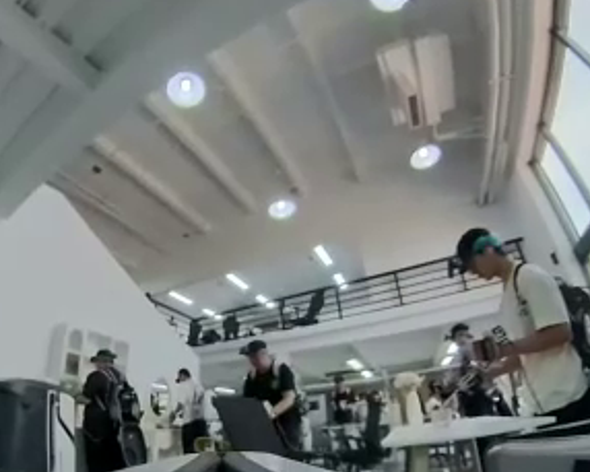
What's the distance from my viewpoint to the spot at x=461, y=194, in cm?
573.6 cm
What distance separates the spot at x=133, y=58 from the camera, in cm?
127.5 cm
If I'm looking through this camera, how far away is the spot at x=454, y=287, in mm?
5226 mm
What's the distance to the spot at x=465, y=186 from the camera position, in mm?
5799 mm
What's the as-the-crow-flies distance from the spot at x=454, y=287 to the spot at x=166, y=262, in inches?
220.1 in
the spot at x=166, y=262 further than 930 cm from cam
No
